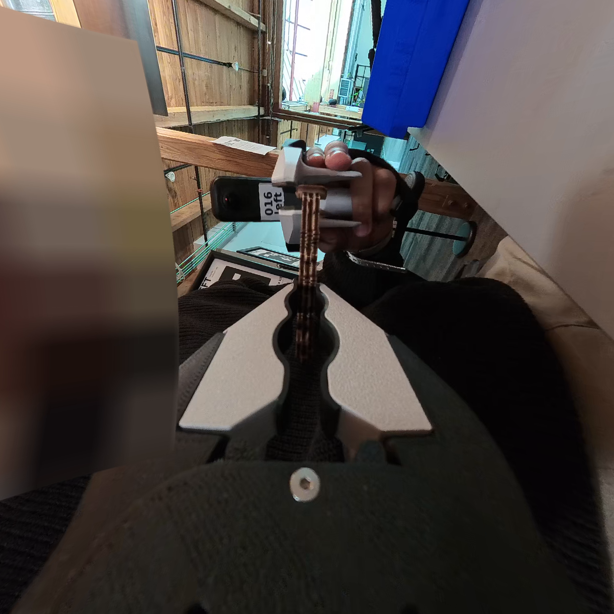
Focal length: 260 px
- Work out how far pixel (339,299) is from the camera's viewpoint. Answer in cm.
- Estimated at 11 cm.
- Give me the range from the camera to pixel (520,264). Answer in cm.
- Maybe 24 cm.
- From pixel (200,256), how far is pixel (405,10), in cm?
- About 426 cm apart.
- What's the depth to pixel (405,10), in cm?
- Estimated at 34 cm.
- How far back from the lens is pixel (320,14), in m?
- 4.68 m.
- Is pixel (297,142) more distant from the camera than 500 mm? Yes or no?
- no
